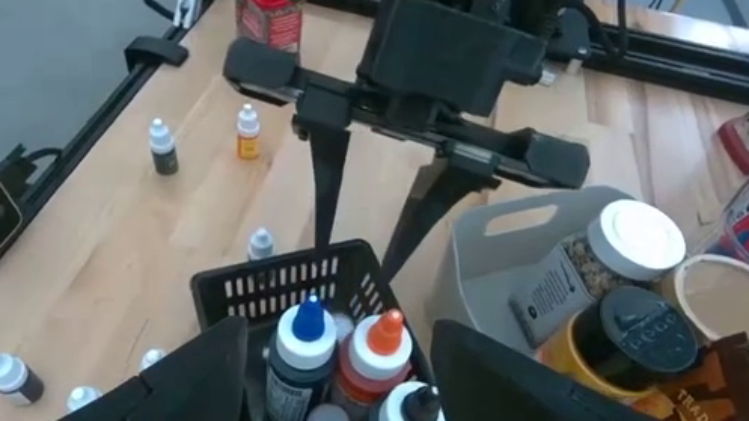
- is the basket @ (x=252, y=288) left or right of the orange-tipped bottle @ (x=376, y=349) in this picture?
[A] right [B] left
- B
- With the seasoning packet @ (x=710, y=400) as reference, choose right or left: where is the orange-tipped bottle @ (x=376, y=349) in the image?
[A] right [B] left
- B
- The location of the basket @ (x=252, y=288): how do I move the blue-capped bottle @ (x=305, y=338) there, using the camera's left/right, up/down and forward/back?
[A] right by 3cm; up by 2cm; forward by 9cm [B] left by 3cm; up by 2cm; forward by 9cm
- B
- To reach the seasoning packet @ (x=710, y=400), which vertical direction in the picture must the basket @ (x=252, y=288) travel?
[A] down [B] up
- A
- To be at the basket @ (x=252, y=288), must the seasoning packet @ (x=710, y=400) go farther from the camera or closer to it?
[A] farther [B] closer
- A
